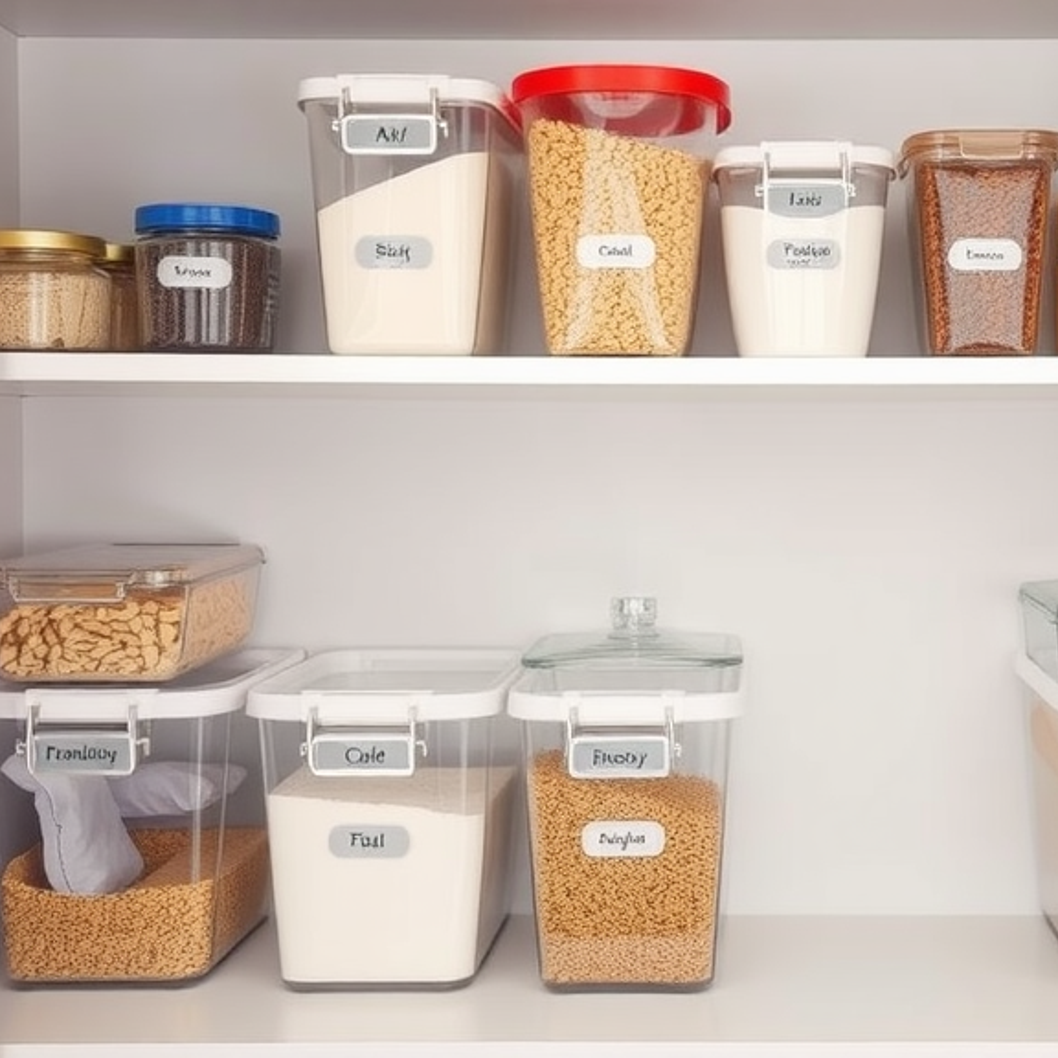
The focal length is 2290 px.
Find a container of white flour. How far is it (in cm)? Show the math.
Position in the image: (388, 812)
Endpoints: (377, 985), (399, 651)
Span in pixels = √((399 - 377)² + (985 - 651)²) = 335 px
Actual span ≈ 20.9 cm
Depth = focal length · actual span / span in pixels = 2290 · 20.9 / 335 = 142.9 cm
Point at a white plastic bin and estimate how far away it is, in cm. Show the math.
Position in the image: (125, 823)
Endpoints: (76, 981), (173, 680)
Span in pixels = √((173 - 76)² + (981 - 680)²) = 316 px
Actual span ≈ 20.0 cm
Depth = focal length · actual span / span in pixels = 2290 · 20.0 / 316 = 144.9 cm
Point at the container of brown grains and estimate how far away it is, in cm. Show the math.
Position in the image: (627, 801)
Endpoints: (623, 989), (630, 597)
Span in pixels = √((630 - 623)² + (989 - 597)²) = 392 px
Actual span ≈ 24.3 cm
Depth = focal length · actual span / span in pixels = 2290 · 24.3 / 392 = 142.0 cm
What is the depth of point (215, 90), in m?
1.604
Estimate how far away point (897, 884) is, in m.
1.626
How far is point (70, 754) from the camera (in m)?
1.429
